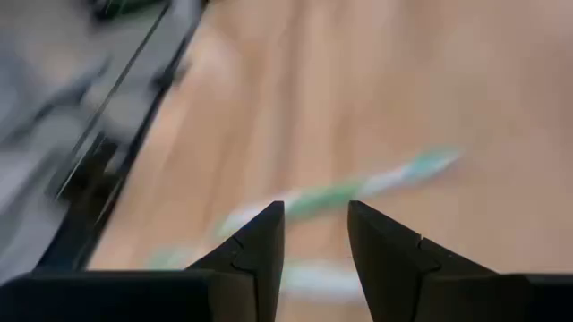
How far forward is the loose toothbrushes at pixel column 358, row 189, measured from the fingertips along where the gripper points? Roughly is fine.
0.10 metres.
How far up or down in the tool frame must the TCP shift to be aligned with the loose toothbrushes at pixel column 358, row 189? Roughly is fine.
0.04 metres down.
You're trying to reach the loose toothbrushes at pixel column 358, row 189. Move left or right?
Right.
